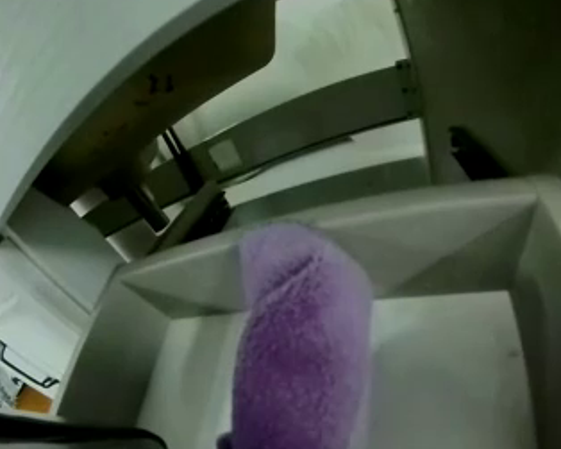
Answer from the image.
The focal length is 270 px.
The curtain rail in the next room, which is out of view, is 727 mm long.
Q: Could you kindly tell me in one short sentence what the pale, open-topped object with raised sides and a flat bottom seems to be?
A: It looks like an open drawer or a shallow tray.
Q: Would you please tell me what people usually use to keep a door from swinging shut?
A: A doorstop
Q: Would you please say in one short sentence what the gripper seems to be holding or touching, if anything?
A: It seems to be holding or touching a fuzzy purple cloth.
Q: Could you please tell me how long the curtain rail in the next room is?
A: 727 mm
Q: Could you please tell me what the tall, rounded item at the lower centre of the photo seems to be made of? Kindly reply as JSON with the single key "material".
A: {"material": "soft, fuzzy fabric"}
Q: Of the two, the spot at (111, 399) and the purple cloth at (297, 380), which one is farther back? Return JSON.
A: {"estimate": "spot at (111, 399)"}
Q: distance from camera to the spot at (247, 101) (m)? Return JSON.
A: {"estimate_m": 0.470}
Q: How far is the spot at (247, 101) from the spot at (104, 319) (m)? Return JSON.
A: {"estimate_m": 0.418}
